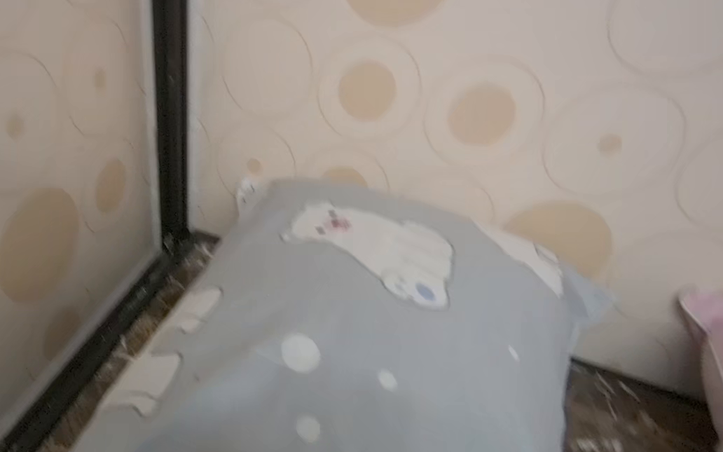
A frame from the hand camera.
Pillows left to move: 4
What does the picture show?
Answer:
A grey pillow with white cartoon animals and dots rests against a cream wall patterned with circles.
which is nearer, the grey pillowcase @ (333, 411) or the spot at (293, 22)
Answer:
the grey pillowcase @ (333, 411)
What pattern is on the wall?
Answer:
Tan circles and ring outlines
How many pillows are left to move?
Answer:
4 pillows
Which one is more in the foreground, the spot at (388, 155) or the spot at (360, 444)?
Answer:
the spot at (360, 444)
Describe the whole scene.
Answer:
A grey pillow printed with white cartoon animals and dots leans in front of a cream wall with tan circles. On the left, a dark-framed panel that looks like a mirror shows the same circle pattern. Part of something pink is visible at the right edge, and the surface below is dark and mottled.
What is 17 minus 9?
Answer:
8
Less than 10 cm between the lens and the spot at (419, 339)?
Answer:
no
